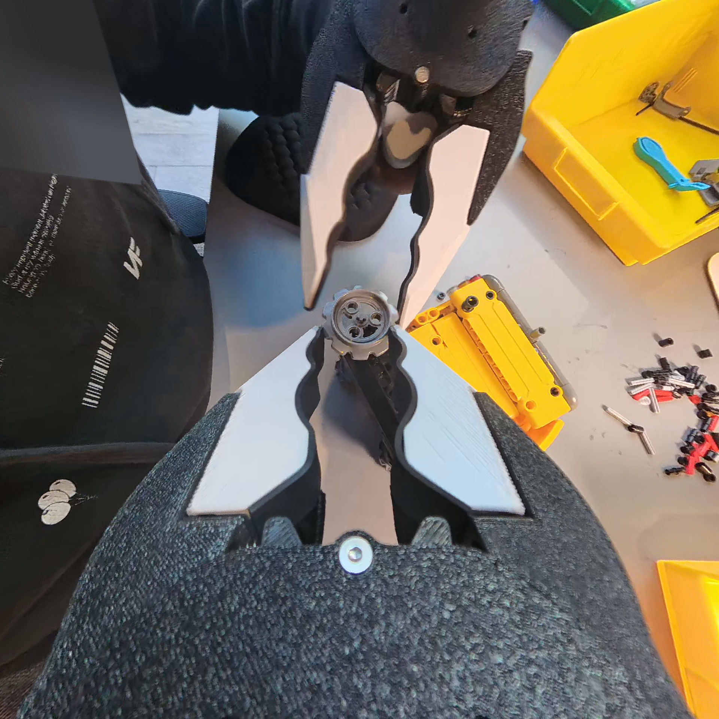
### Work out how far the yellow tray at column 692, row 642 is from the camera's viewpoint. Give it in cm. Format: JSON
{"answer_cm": 20}

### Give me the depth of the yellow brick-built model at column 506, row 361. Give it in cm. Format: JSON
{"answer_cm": 17}

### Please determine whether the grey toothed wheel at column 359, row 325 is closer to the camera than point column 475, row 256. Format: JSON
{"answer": true}

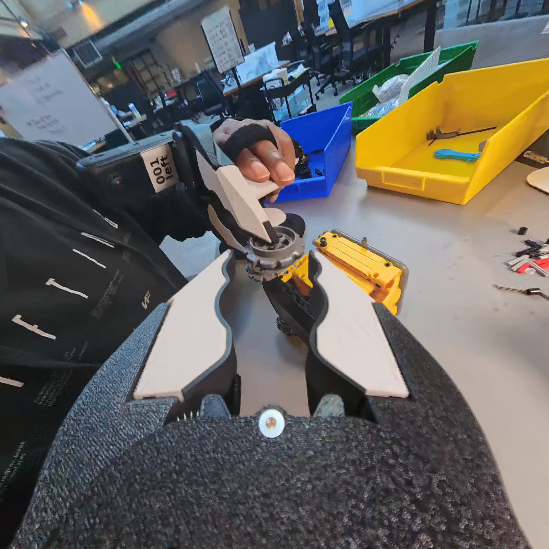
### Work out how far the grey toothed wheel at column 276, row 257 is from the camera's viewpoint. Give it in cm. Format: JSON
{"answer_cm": 14}

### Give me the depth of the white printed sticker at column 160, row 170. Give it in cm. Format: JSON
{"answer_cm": 22}

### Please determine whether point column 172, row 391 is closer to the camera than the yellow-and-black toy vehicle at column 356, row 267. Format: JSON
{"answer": true}

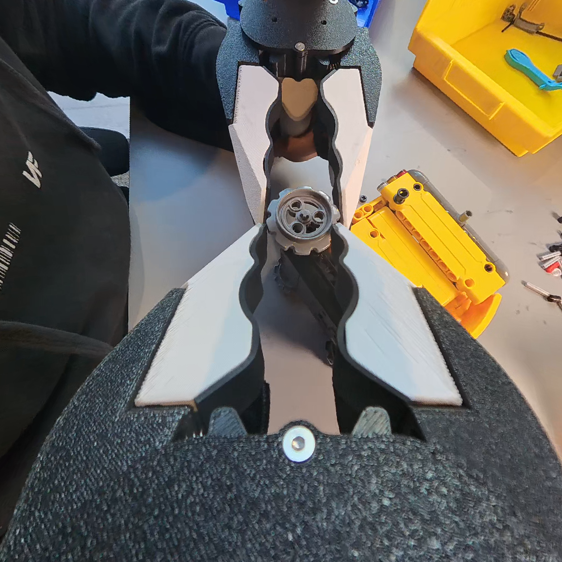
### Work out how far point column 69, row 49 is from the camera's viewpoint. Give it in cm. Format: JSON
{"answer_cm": 27}

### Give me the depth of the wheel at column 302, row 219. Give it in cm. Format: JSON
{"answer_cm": 15}

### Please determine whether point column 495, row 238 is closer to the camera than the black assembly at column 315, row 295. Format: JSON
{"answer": false}

